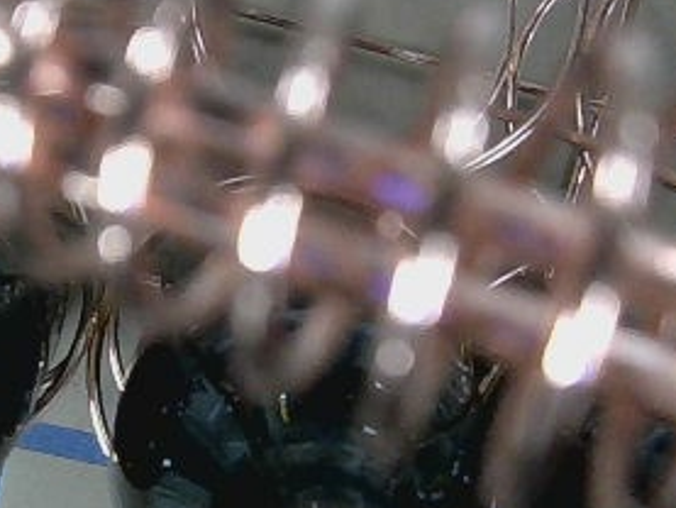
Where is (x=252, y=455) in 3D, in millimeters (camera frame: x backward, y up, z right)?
(-181, -32, -14)

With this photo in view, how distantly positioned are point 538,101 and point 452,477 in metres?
0.185

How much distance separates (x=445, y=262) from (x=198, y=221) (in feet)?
0.118

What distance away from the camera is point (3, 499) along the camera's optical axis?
0.356 m

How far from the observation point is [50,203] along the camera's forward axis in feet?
0.611

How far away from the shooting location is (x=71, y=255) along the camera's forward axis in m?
0.202

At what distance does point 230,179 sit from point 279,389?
40 millimetres

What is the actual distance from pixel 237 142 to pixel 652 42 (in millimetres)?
229

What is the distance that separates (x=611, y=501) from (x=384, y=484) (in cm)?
6.2

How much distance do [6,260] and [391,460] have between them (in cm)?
7.7

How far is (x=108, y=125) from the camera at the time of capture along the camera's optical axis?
177 millimetres

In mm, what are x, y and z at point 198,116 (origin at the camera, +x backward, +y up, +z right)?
(-175, 21, -22)

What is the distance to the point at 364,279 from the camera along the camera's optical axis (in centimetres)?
16.0

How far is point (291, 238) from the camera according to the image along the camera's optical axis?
161 millimetres

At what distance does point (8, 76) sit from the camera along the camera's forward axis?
0.622 feet

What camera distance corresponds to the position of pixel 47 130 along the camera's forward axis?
0.599ft

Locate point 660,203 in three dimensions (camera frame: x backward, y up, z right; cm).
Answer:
(-37.1, 1.5, 10.0)

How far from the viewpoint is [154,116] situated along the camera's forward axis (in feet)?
0.574
